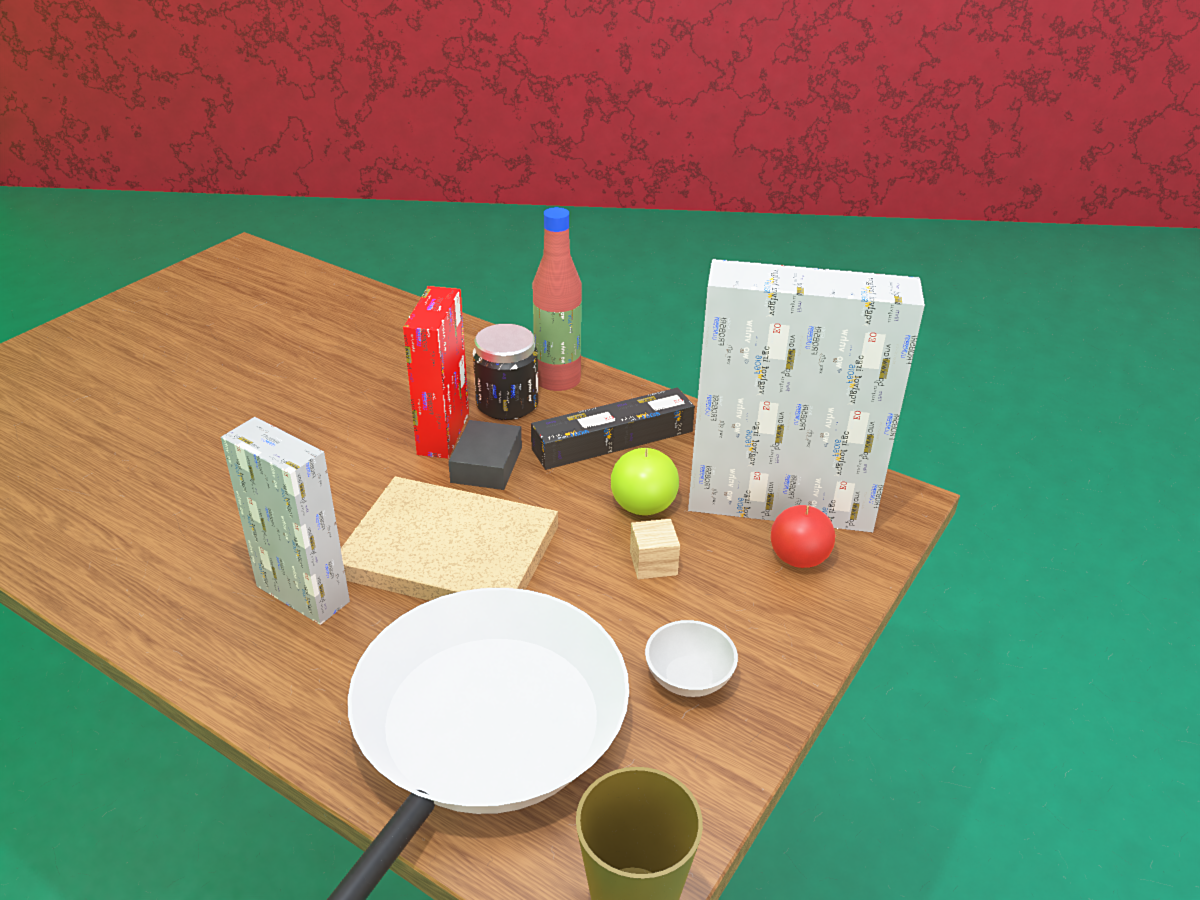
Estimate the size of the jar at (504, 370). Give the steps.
Actual size ≈ 11.5 cm
Edges: (504, 324), (506, 419)
Size in the image = √((506 − 504)² + (419 − 324)²) = 95 px
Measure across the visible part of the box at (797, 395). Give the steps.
Actual size ≈ 20.0 cm
Edges: (699, 387), (901, 405)
Size in the image = √((901 − 699)² + (405 − 387)²) = 203 px
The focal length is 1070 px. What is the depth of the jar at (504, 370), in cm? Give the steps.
Distance = focal length × actual size / size in the image = 1070 × 11.5 / 95 = 129.5 cm
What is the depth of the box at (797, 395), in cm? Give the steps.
Distance = focal length × actual size / size in the image = 1070 × 20.0 / 203 = 105.4 cm
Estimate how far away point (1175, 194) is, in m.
3.663
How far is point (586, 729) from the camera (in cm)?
93.3
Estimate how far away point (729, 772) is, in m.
0.904
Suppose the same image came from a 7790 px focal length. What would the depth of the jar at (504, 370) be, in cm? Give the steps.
Distance = focal length × actual size / size in the image = 7790 × 11.5 / 95 = 943.0 cm
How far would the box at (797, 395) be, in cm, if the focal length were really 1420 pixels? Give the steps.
Distance = focal length × actual size / size in the image = 1420 × 20.0 / 203 = 139.9 cm
